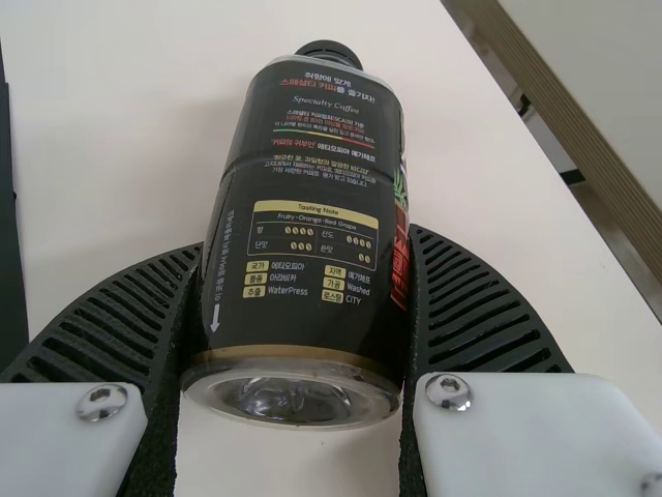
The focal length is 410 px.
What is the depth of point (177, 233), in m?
0.195
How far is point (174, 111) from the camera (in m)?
0.225
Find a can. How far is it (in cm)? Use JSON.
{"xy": [302, 292], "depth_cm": 9.0}
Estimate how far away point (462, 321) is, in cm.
8.5
